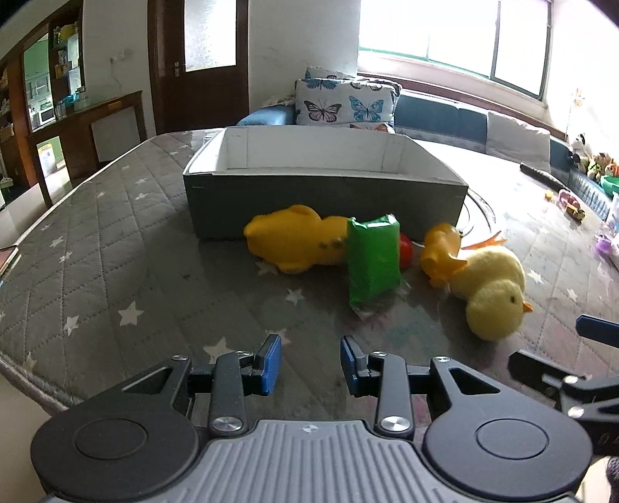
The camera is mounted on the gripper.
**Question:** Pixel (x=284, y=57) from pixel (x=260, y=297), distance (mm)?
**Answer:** 2052 mm

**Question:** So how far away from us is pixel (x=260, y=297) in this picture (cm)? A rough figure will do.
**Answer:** 22 cm

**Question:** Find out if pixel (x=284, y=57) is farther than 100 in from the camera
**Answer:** no

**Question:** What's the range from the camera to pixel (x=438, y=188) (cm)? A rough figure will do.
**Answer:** 25 cm

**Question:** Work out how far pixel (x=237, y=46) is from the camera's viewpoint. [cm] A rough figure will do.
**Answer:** 159 cm

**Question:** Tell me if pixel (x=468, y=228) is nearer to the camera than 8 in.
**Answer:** no

